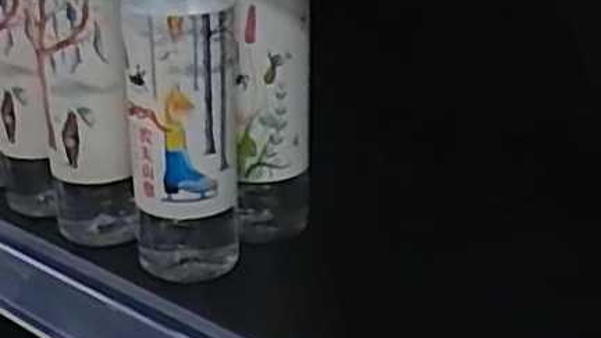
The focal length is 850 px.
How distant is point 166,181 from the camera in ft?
1.542

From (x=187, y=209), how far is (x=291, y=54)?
108 millimetres

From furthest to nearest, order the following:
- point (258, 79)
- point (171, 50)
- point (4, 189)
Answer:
point (4, 189)
point (258, 79)
point (171, 50)

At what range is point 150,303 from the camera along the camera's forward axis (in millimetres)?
469

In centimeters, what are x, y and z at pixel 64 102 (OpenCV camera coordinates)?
(-14.0, -4.0, 49.3)

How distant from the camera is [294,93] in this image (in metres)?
0.507

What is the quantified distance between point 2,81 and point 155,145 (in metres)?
0.132

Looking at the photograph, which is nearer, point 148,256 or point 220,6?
point 220,6

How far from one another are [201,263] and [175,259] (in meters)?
0.016

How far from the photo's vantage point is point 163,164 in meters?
0.467

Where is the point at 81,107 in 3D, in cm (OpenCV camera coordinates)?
(-12.9, -3.6, 49.0)

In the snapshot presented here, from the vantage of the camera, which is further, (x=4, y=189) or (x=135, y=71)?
(x=4, y=189)

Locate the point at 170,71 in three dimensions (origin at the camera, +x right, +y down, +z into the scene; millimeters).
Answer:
(-69, -51, 444)

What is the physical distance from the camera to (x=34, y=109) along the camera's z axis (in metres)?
0.522

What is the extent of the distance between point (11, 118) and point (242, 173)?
0.515 feet

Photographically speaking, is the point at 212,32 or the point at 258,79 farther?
the point at 258,79

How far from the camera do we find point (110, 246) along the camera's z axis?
53.9 cm

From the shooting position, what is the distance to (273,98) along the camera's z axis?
50.1 cm

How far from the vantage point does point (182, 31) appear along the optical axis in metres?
0.436

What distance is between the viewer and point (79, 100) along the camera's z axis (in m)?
0.489

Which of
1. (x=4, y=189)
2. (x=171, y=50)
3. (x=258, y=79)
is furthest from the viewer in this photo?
(x=4, y=189)

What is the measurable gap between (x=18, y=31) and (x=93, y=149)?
8.7 cm

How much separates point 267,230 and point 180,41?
0.536ft
